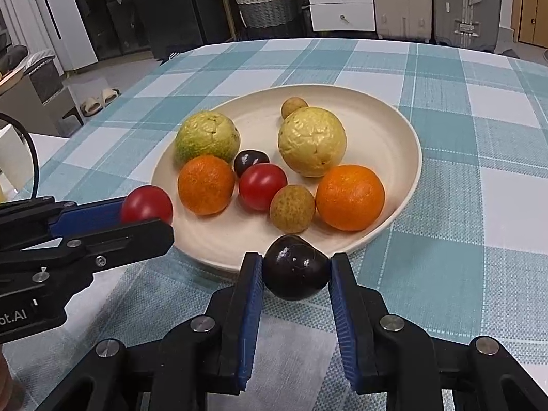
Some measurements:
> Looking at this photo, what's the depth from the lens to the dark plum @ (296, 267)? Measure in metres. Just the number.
0.112
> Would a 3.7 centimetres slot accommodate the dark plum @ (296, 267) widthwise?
Yep.
